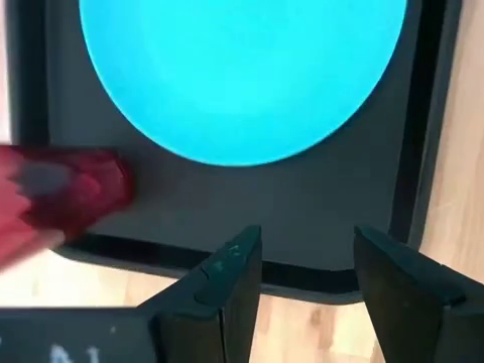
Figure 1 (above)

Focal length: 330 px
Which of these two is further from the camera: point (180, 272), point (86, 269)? point (86, 269)
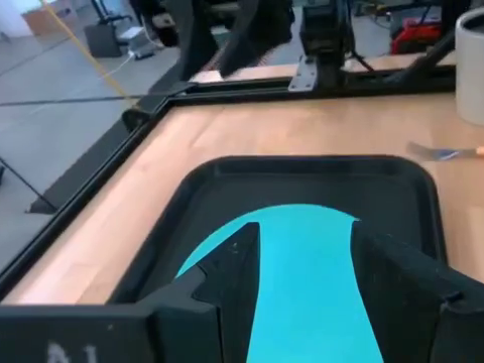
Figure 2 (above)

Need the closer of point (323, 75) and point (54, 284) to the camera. point (54, 284)
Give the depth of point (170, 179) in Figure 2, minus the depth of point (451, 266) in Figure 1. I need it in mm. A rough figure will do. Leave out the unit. 314
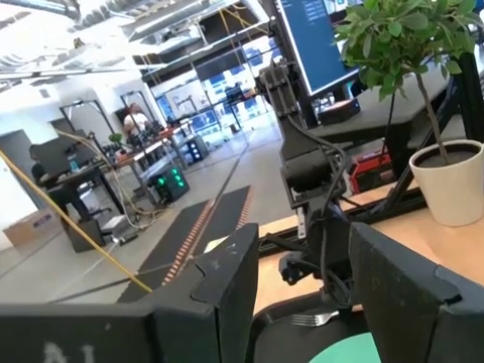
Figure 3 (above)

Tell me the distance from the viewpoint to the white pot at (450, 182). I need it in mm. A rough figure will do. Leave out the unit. 557
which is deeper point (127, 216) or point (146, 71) point (146, 71)
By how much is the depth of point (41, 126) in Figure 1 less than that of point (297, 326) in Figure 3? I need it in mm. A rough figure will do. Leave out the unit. 242
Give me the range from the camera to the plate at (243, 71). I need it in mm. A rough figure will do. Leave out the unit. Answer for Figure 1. 257
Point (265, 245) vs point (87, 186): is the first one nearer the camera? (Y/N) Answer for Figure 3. Y
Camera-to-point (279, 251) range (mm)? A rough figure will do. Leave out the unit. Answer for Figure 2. 376
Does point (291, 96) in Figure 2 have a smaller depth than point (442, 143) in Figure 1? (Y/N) N
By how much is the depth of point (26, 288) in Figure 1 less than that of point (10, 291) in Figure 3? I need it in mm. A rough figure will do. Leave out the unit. 3509
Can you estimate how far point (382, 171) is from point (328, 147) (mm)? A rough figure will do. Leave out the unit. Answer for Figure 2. 104
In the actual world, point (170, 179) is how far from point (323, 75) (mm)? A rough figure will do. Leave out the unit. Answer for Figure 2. 350
